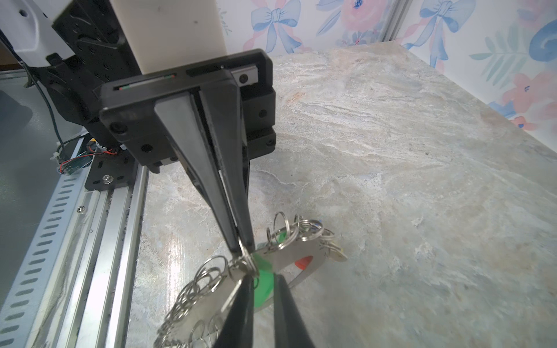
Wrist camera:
**Please report the distance between the lens and point (420,217). (in millimeters)**
277 mm

**Point (72,55): less than 150 mm from camera? Reply YES or NO.**
NO

**Compare the depth of point (367,14) and point (374,328). Which is farther?**
point (367,14)

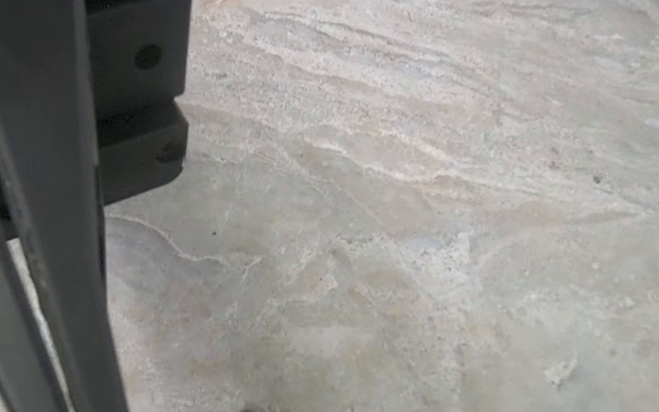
**Please report the distance between the lens and point (208,31). (in millimeters)**
408 mm

**Point (498,218): less than 500 mm from camera? Reply YES or NO.**
YES

**Compare the depth of point (81,240) and point (356,36). Which is farther?**
point (356,36)

